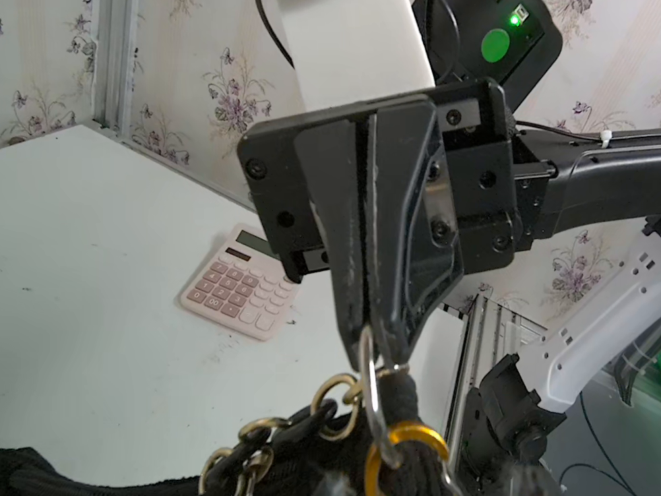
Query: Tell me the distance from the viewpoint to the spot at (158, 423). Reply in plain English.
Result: Maybe 0.499m.
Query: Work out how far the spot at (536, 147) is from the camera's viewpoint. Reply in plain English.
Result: 0.272m, roughly.
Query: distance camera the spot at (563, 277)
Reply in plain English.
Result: The camera is 0.732m from the spot at (563, 277).
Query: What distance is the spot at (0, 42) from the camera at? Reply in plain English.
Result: Close to 0.722m.
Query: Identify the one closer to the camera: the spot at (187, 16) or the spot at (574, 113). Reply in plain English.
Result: The spot at (574, 113), I think.
